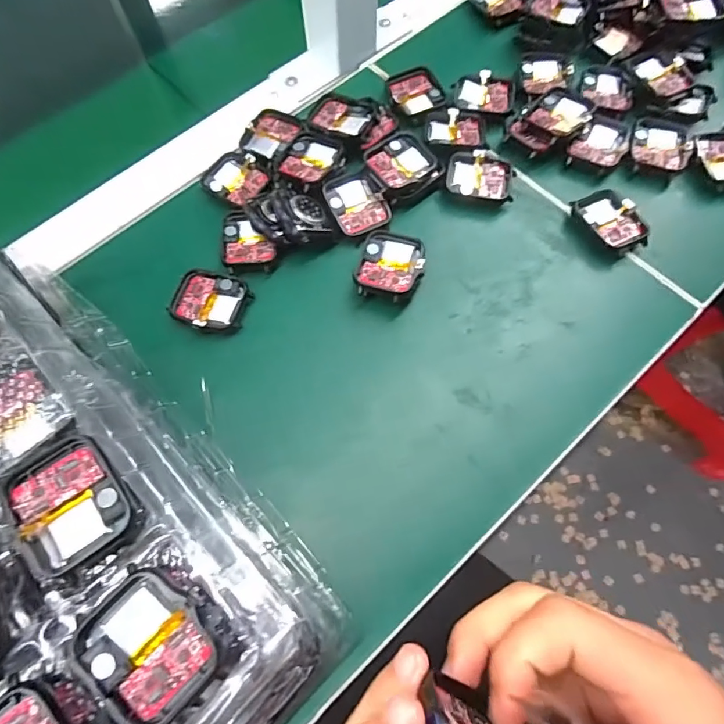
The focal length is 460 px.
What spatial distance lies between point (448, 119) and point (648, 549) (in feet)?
3.014

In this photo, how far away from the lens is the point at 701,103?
33.3cm

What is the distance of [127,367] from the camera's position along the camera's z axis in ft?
0.829

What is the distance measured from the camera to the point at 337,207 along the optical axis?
30.5 cm

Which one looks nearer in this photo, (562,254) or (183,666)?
(183,666)

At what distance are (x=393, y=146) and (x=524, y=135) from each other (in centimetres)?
9.3

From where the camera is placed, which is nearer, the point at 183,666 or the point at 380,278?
the point at 183,666

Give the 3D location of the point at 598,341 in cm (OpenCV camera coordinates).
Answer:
(14.0, -1.2, 27.8)

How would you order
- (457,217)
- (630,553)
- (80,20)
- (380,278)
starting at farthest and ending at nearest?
1. (80,20)
2. (630,553)
3. (457,217)
4. (380,278)

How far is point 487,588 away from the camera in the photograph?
13.13 inches

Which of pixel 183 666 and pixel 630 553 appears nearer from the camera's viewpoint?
pixel 183 666

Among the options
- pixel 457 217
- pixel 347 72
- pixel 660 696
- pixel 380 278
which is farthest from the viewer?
pixel 347 72

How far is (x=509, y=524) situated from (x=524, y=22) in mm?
809

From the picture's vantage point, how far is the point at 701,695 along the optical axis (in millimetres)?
144

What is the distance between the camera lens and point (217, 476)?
0.759ft

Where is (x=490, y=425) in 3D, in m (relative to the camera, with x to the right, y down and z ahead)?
(0.073, 0.036, 0.263)

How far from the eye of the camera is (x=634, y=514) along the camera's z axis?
36.23 inches

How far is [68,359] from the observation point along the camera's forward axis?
19.0cm

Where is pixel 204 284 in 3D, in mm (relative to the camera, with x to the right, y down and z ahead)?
(-99, -49, 288)

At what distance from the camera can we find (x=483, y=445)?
0.261m

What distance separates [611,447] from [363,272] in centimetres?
89.3

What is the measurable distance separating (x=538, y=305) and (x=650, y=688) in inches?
7.87

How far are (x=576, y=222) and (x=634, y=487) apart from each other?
2.729ft
